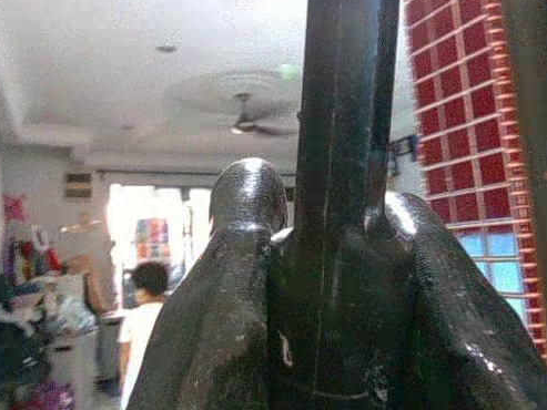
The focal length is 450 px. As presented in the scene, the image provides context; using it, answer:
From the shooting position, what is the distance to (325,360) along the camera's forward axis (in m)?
0.06

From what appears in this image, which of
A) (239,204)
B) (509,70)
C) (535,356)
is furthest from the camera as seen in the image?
(509,70)

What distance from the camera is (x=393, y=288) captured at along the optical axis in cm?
6.3

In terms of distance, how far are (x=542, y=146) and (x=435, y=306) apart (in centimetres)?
64.4

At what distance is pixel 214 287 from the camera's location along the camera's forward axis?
0.205 feet

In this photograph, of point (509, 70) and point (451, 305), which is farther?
point (509, 70)

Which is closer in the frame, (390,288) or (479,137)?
(390,288)

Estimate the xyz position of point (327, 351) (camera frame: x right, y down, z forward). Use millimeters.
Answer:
(8, 20, 64)

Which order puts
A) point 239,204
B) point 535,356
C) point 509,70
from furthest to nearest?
point 509,70, point 239,204, point 535,356

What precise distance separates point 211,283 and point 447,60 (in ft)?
2.37

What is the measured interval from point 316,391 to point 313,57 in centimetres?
4.8

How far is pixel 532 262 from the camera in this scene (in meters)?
0.59

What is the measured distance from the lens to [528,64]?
1.982 feet

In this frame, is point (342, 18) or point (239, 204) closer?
point (342, 18)

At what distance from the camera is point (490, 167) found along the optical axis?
62.8cm

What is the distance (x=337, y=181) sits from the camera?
0.06 meters

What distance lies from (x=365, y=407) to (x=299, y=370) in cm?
1.1

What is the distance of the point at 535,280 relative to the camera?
582mm

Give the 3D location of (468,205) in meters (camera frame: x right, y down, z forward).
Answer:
(0.291, 0.000, 0.663)

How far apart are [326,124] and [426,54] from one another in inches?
29.16

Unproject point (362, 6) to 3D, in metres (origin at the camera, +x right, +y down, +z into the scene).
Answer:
(0.012, -0.028, 0.061)

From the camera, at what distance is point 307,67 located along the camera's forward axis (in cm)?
6.5

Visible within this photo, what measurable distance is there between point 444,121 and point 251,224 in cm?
69.2
